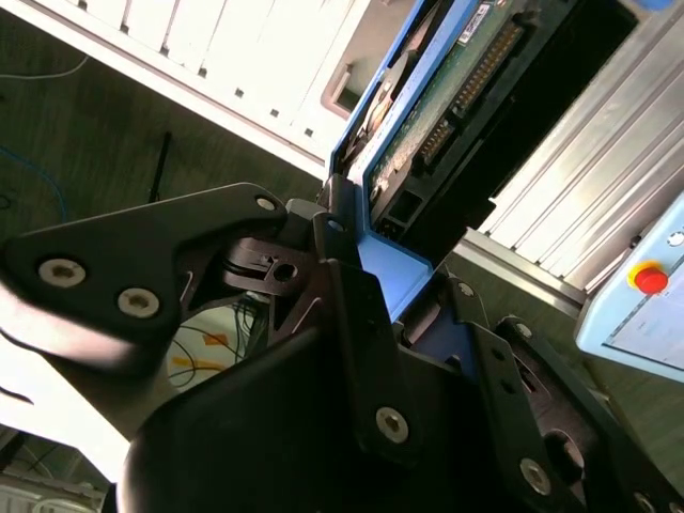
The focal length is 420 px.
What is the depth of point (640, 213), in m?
0.474
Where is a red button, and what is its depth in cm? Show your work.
Position in the image: (649, 278)
Edges: (635, 265), (661, 291)
Size in the image = √((661 − 635)² + (291 − 265)²) = 37 px
Physical size ≈ 3.8 cm
Distance from the camera = focal length × physical size / size in the image = 420 × 3.8 / 37 = 43.1 cm
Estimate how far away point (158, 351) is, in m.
0.068
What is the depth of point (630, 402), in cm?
180.8
